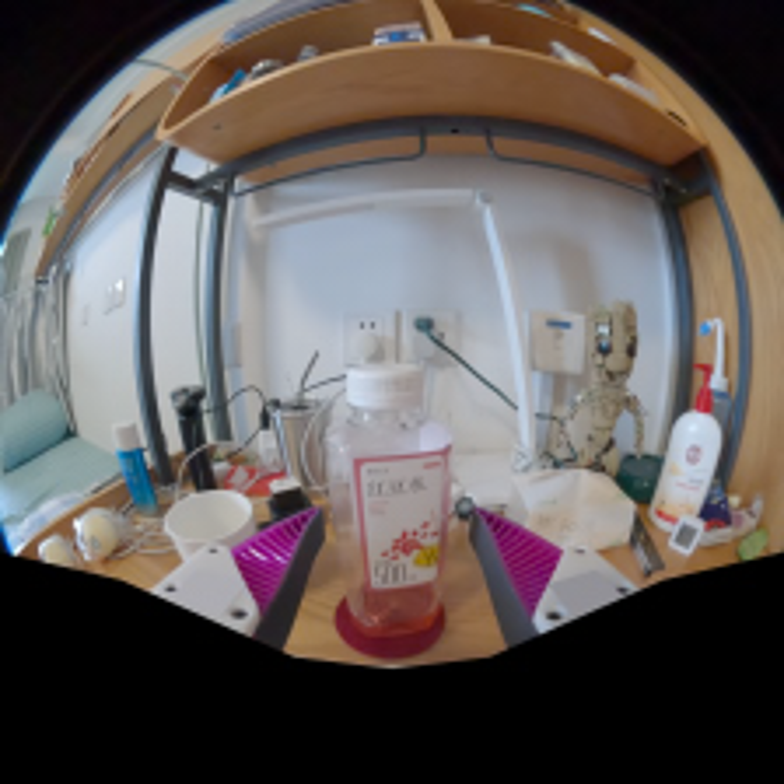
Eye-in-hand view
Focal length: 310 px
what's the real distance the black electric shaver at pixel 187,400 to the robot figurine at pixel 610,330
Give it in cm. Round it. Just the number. 50
